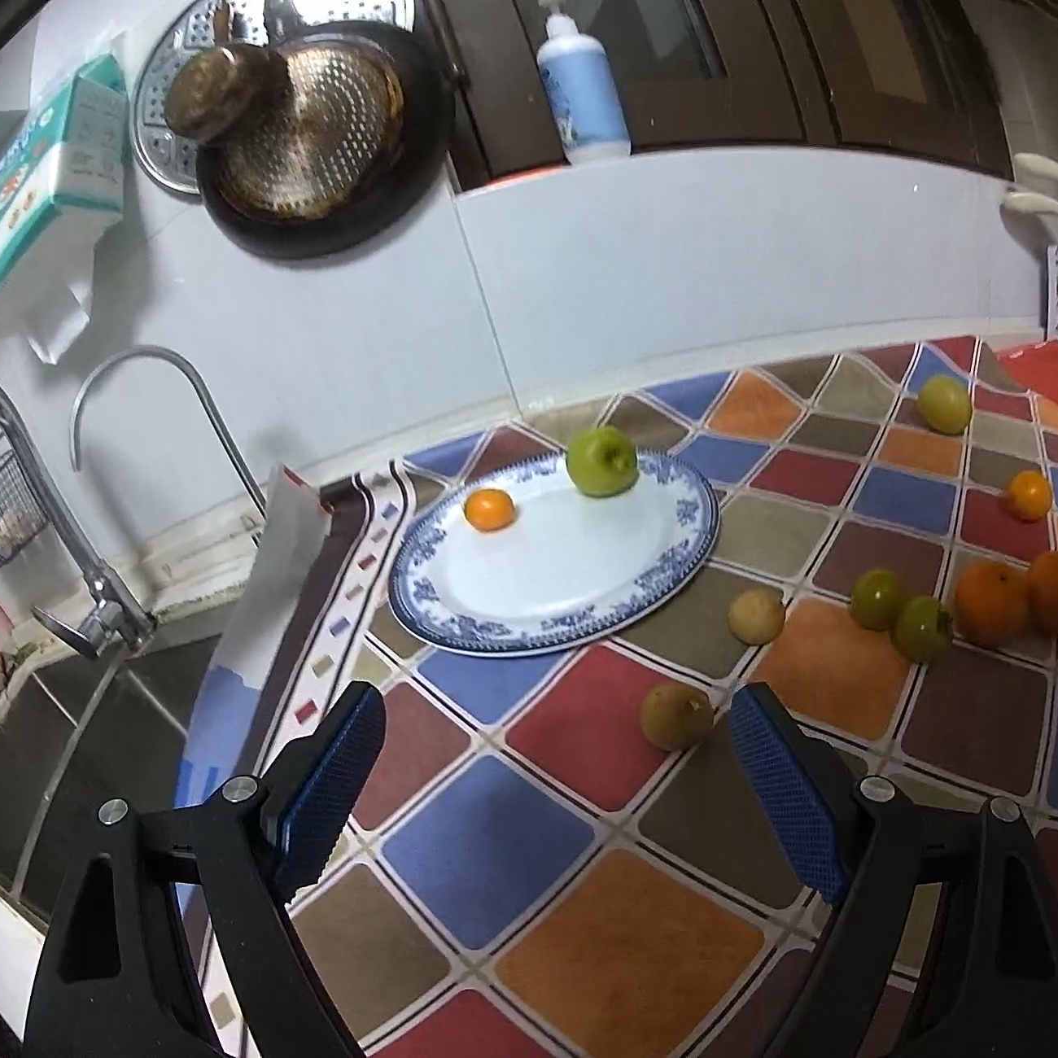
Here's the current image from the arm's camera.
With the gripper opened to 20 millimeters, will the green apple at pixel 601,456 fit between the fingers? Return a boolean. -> false
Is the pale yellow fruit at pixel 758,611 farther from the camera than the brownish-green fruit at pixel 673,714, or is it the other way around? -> the pale yellow fruit
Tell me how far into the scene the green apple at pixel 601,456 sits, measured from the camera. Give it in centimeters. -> 33.3 centimeters
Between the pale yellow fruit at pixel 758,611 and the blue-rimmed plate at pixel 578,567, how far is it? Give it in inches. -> 4.8 inches
